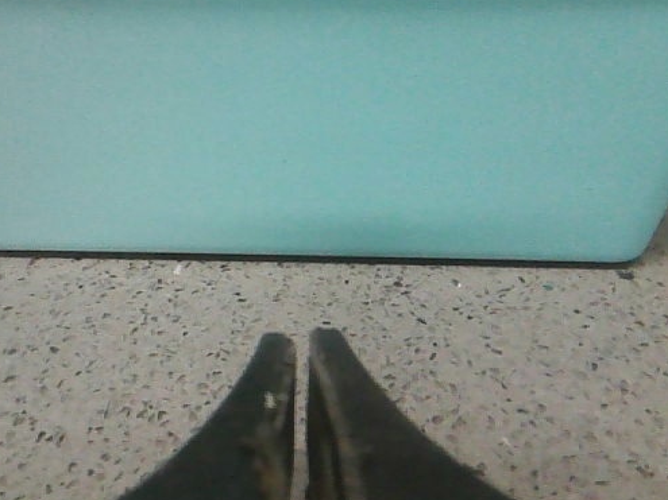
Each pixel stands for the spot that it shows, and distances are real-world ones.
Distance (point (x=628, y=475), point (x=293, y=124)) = 12 cm
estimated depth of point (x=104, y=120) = 18 cm
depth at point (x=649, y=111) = 18 cm
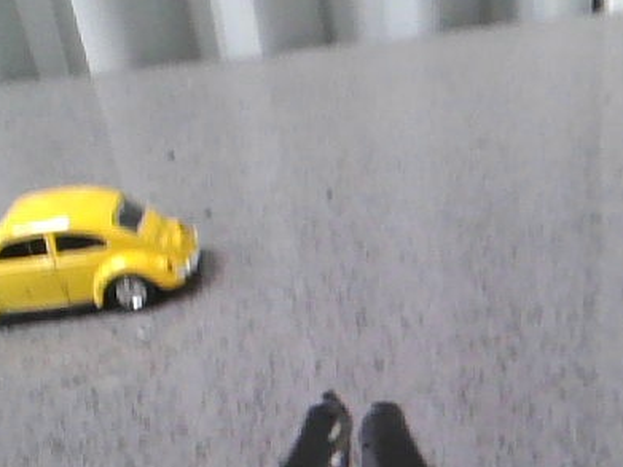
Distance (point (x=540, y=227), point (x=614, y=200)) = 4 cm
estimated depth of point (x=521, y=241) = 31 cm
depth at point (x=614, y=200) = 34 cm
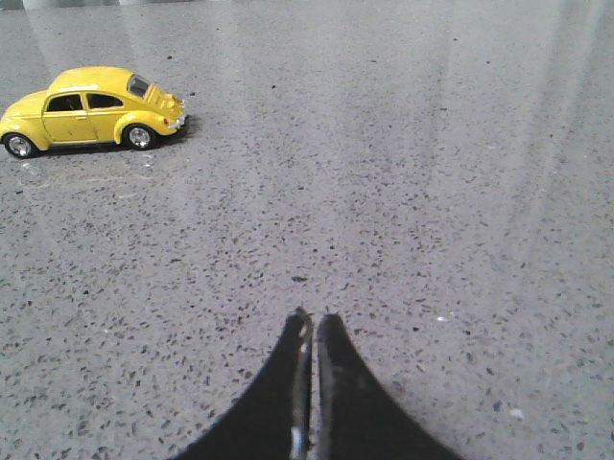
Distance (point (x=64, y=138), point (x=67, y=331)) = 15 cm
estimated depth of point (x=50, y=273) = 20 cm
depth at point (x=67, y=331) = 17 cm
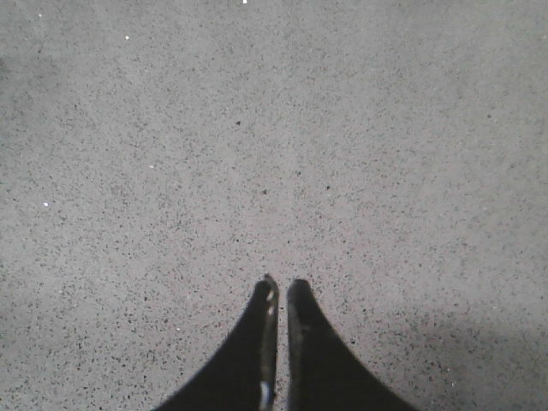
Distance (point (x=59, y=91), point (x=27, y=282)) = 24 cm
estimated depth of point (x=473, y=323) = 32 cm
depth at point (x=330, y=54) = 49 cm
